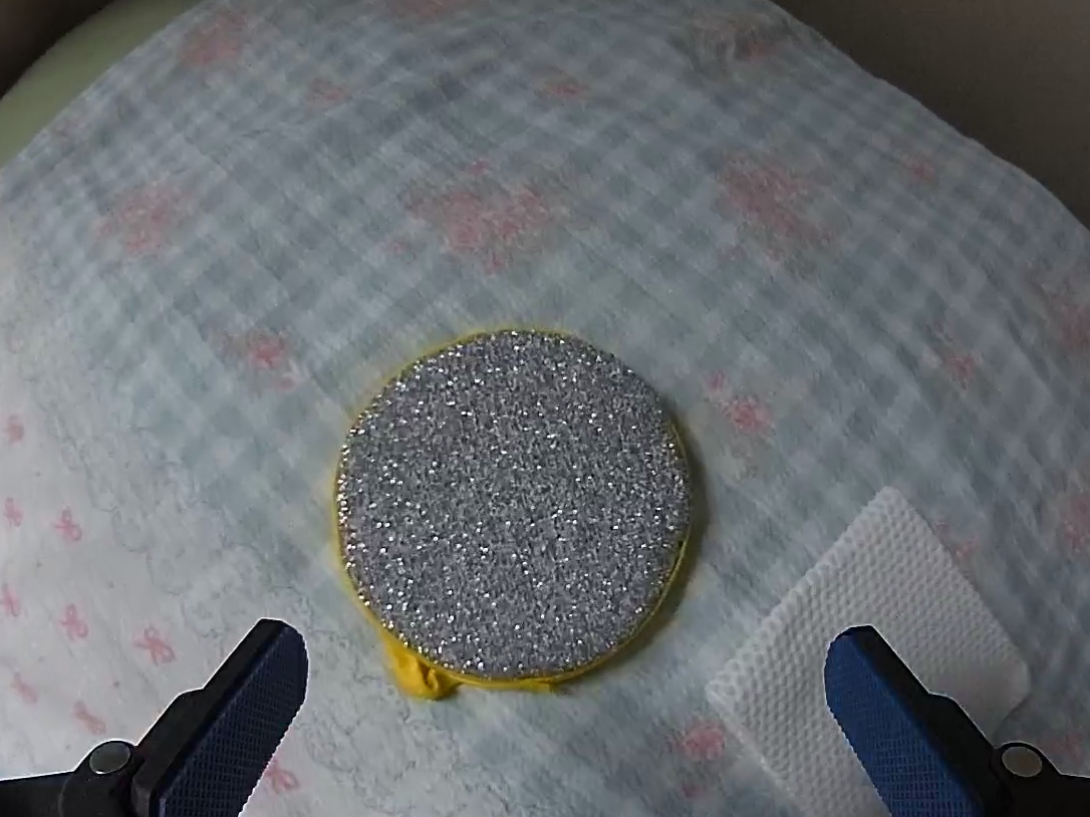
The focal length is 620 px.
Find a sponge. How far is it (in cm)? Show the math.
Position in the image: (513, 517)
Opposite edges: (351, 590), (679, 430)
Apparent span = √((679 − 351)² + (590 − 430)²) = 365 px
True span ≈ 10.5 cm
Depth = focal length × true span / apparent span = 620 × 10.5 / 365 = 17.8 cm
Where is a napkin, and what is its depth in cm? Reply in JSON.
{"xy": [894, 575], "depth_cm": 18.2}
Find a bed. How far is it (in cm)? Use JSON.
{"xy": [167, 399], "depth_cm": 19.0}
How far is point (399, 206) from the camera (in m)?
0.211
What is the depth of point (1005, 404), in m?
0.202
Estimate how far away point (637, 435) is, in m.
0.178
